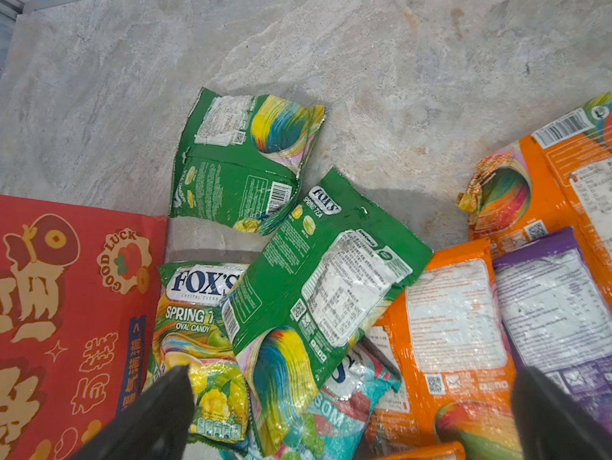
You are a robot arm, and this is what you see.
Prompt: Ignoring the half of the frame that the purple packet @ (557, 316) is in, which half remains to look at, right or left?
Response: Left.

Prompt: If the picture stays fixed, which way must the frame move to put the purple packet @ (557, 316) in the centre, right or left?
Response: Right.

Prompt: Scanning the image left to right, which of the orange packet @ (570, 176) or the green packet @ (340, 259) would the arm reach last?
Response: The orange packet.

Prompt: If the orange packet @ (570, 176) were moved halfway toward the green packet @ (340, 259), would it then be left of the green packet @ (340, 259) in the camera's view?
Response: No.

